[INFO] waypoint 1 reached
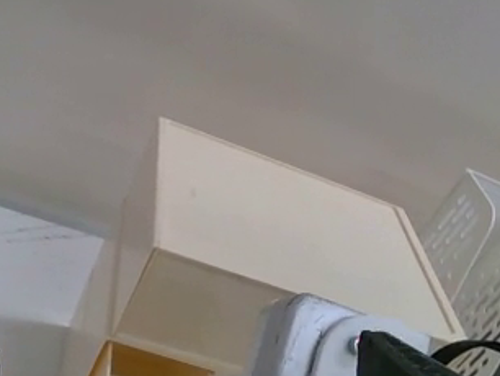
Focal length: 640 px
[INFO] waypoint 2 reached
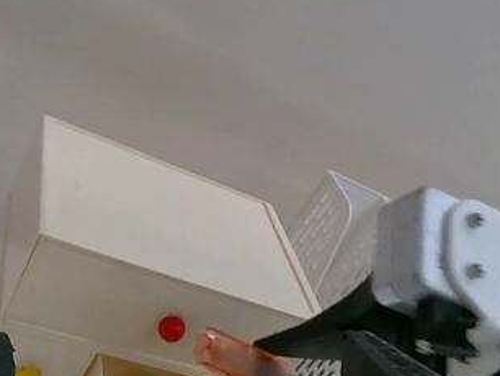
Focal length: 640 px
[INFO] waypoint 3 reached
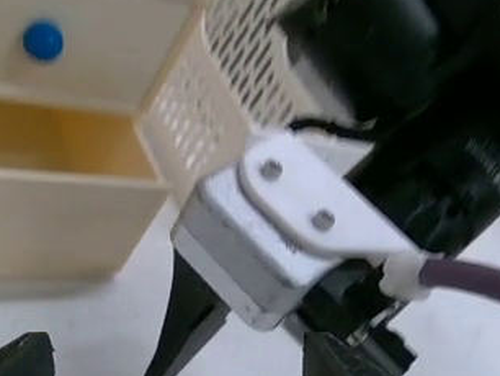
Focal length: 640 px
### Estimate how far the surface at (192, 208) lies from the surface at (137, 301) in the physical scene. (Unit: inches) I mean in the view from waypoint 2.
~4.7 inches

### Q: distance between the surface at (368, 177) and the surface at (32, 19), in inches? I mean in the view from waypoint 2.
~18.2 inches

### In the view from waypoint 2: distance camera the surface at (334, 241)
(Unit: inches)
~25.8 inches

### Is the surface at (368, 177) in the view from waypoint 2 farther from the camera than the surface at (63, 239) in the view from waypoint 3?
yes

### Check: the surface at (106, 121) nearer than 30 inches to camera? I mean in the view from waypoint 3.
yes

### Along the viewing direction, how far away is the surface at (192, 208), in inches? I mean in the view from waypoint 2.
~20.6 inches

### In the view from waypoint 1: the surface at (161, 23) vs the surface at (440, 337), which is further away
the surface at (161, 23)

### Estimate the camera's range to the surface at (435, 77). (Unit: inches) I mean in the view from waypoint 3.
~9.5 inches

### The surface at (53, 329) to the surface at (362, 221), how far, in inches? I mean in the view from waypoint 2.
~16.4 inches

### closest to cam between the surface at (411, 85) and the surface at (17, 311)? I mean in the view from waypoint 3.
the surface at (411, 85)

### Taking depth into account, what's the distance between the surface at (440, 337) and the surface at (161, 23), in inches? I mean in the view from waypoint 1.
~16.3 inches

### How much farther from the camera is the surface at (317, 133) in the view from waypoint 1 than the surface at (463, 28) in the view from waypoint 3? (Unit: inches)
19.9 inches

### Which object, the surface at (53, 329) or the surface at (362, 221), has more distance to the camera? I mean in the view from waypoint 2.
the surface at (362, 221)

